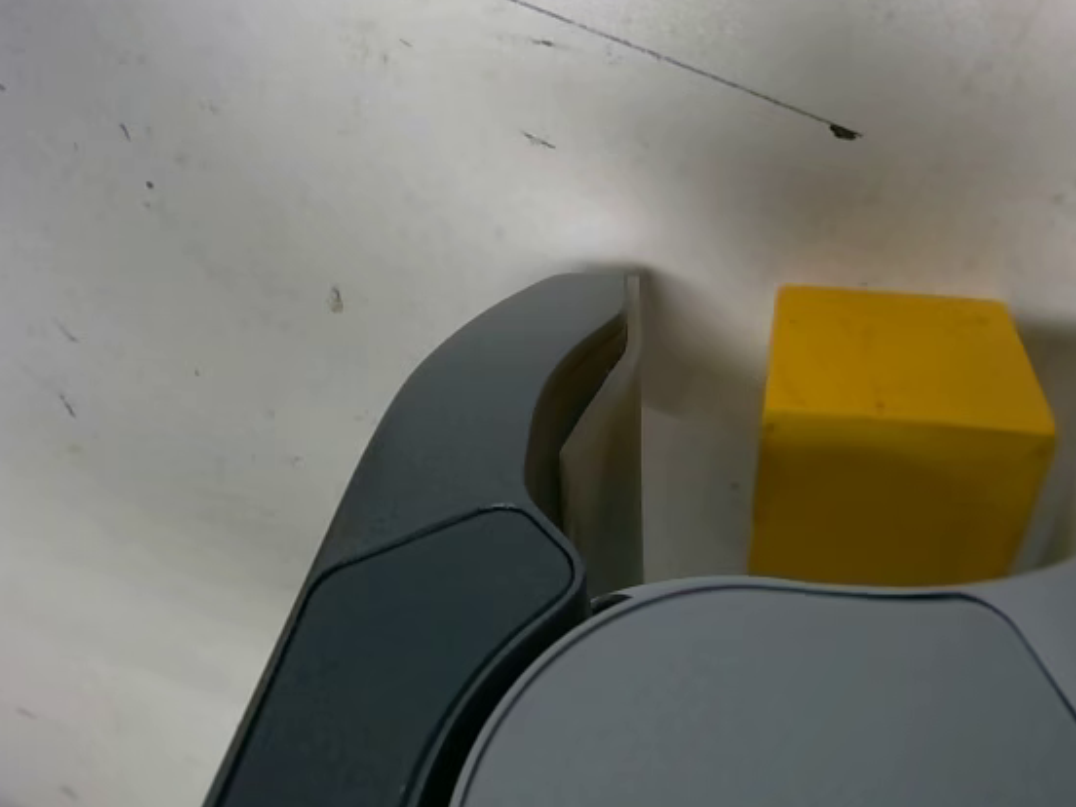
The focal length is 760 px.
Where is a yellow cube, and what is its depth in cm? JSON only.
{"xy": [905, 423], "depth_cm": 10.0}
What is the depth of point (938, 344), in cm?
11.5
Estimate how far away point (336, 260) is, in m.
0.15
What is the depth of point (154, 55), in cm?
13.7
